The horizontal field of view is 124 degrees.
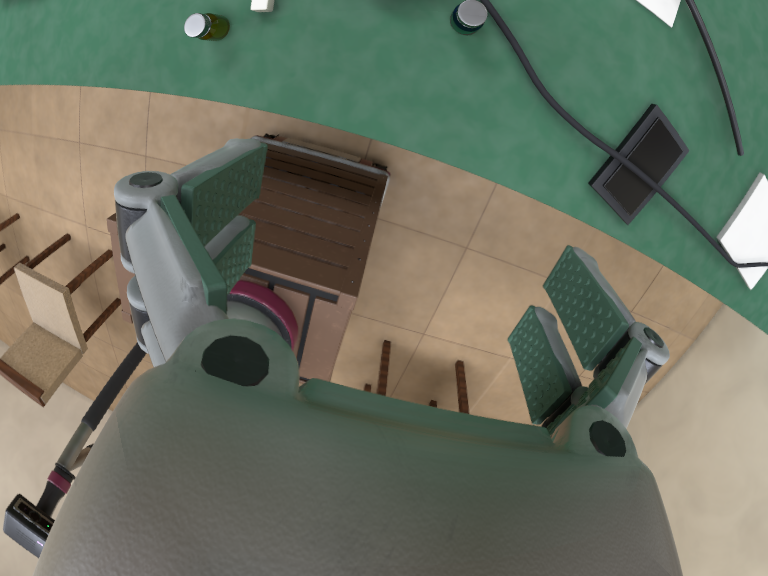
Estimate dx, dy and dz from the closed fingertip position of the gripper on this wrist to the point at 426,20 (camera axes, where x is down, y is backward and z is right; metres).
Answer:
(-0.381, -0.289, 0.055)

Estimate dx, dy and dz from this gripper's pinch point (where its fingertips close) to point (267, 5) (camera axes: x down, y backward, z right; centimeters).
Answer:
(-40.8, -26.3, -18.2)

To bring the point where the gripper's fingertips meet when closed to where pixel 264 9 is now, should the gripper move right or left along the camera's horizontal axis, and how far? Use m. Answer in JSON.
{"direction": "left", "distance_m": 0.186}

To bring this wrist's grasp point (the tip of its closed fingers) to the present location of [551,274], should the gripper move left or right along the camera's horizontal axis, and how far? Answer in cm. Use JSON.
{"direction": "right", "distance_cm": 5.7}

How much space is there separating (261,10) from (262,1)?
0.052ft

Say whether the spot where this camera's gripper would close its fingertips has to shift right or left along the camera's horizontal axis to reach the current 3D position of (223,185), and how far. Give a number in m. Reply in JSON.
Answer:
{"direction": "left", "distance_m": 0.050}

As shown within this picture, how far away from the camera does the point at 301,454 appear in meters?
0.03

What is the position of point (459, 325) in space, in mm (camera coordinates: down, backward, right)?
(180, -1666, 362)

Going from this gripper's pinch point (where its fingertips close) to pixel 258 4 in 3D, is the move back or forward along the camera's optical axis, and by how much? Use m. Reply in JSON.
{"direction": "forward", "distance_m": 0.260}

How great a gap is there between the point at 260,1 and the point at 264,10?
17 mm

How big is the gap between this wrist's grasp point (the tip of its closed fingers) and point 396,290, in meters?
1.46

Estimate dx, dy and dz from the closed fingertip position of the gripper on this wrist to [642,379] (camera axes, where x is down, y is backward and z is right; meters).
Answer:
(0.037, 0.056, 0.059)

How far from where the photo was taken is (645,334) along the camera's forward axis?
80mm

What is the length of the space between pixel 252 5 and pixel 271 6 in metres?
0.03

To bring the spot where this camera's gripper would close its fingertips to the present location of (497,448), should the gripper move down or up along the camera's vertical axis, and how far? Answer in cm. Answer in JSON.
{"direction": "down", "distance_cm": 3.3}

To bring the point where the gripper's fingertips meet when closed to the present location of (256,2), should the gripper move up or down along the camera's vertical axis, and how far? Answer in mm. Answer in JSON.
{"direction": "up", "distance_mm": 415}

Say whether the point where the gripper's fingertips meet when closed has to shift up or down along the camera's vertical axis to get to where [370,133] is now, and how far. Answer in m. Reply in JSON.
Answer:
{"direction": "up", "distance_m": 0.232}

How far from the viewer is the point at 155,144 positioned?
1255 millimetres

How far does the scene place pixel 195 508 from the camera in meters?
0.02

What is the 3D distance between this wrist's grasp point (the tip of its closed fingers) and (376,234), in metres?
1.33
